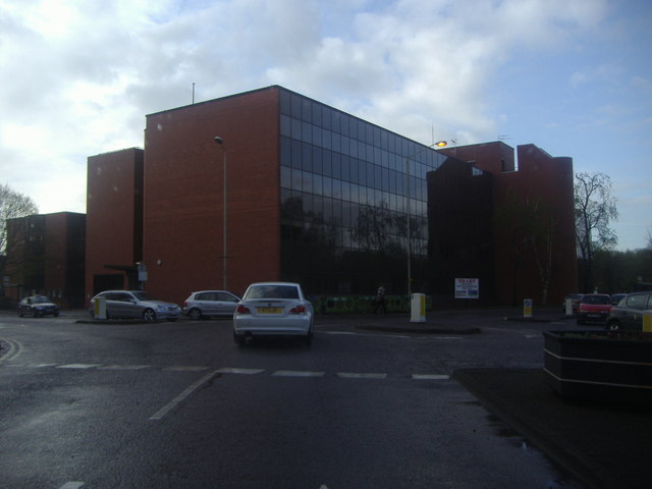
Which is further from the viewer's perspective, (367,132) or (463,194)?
(463,194)

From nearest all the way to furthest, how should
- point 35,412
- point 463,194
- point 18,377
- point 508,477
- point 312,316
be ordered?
point 508,477
point 35,412
point 18,377
point 312,316
point 463,194

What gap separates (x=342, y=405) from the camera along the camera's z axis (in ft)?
24.8

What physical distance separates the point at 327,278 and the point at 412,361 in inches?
1091

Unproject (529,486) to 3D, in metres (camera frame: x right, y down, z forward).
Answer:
(1.58, 1.88, 4.51)

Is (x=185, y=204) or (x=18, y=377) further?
(x=185, y=204)

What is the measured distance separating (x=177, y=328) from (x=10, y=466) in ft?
53.9

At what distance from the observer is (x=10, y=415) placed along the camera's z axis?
7.06 meters

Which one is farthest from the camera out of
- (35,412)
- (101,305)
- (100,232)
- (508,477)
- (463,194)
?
(463,194)

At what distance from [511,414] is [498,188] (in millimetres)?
63666

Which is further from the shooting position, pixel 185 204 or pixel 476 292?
pixel 185 204

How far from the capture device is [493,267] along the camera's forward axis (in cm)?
6662

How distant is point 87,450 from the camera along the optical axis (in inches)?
215

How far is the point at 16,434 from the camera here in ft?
20.1

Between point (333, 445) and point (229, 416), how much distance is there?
1.74m

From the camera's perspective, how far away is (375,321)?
27531 mm

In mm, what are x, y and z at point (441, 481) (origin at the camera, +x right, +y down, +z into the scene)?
(921, 1887, 4621)

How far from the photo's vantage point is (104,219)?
48938 mm

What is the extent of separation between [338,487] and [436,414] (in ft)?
9.79

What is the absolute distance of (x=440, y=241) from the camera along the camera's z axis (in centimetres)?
5725

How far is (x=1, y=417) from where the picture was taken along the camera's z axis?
695 cm

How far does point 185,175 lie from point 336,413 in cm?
3557

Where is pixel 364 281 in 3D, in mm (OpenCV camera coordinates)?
(2887, 2810, 43844)
